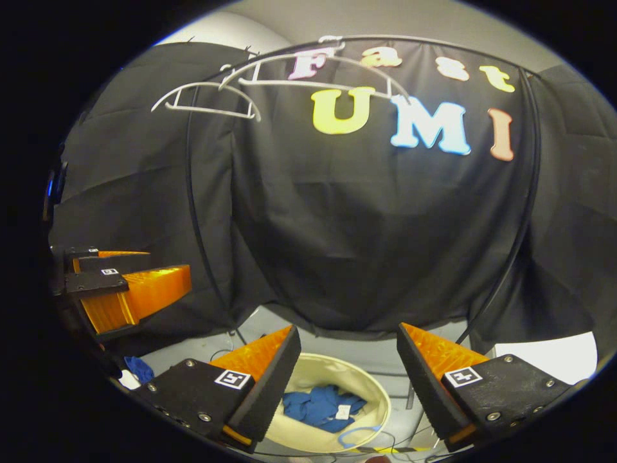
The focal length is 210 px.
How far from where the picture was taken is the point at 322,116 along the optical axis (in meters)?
0.848

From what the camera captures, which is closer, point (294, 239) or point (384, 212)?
point (384, 212)

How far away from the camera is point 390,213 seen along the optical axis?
81.4 centimetres

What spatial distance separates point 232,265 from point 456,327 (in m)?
1.389

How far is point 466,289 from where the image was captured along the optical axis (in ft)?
2.854

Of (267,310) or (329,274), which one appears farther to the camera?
(267,310)

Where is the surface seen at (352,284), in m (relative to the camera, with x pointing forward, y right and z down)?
(0.961, 0.209, 0.295)

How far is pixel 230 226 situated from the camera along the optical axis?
111.1cm

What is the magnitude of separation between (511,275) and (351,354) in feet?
3.349

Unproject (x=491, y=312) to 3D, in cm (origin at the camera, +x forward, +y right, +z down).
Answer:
(72.5, 100.2, 52.6)

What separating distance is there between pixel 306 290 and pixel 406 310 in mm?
572

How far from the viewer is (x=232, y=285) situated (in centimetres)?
116.3

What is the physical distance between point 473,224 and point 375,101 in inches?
31.95

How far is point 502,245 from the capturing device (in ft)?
2.316

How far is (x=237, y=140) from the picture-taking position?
40.50 inches

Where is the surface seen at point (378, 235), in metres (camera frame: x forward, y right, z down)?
(0.856, 0.301, 0.020)

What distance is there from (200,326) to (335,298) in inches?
35.21

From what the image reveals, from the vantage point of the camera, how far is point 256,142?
97.2cm

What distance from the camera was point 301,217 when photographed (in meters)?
0.945

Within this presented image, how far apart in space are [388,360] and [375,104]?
1414mm

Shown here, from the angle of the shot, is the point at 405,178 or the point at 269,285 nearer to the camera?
the point at 405,178
